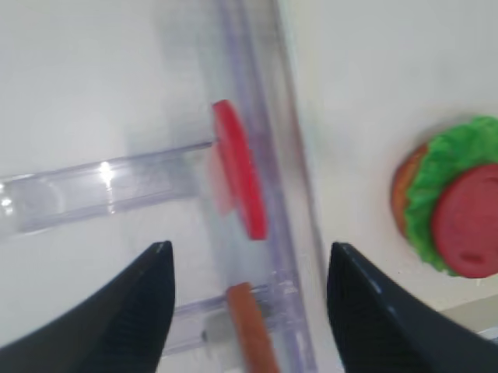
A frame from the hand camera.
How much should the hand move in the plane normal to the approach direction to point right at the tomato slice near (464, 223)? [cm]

You'd move 14.7 cm to the right and 6.1 cm down.

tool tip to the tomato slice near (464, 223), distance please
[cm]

Estimated at 20.4 cm.

